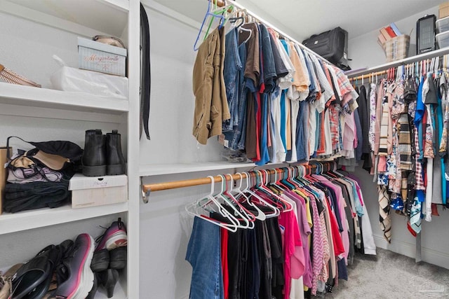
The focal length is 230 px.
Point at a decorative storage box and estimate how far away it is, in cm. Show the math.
Position in the image: (97, 190)
Endpoints: (71, 192), (127, 188)
Apparent span = √((127 − 71)² + (192 − 188)²) = 56 px
Physical span ≈ 25.7 cm
Distance from the camera = focal length × physical span / apparent span = 230 × 25.7 / 56 = 105.6 cm
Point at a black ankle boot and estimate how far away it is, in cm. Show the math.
Position in the image: (94, 154)
Endpoints: (94, 176), (95, 129)
Apparent span = √((95 − 94)² + (176 − 129)²) = 47 px
Physical span ≈ 22.1 cm
Distance from the camera = focal length × physical span / apparent span = 230 × 22.1 / 47 = 108.1 cm
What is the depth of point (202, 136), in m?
1.46
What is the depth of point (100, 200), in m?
1.05
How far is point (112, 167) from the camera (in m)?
1.09
